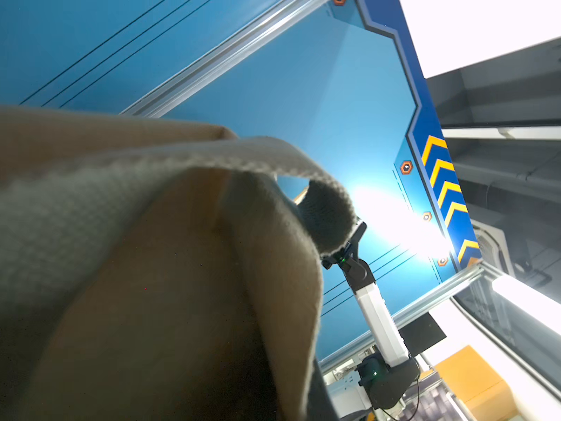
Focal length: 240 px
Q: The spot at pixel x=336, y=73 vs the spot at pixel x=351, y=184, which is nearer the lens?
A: the spot at pixel x=336, y=73
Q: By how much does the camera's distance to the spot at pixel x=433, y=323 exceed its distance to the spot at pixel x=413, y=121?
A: 0.258 metres
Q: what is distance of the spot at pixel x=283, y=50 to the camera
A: 0.612 metres
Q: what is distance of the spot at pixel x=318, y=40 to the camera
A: 0.610 metres
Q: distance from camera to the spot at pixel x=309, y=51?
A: 0.617 metres
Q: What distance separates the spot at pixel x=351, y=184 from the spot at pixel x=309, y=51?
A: 0.374 metres
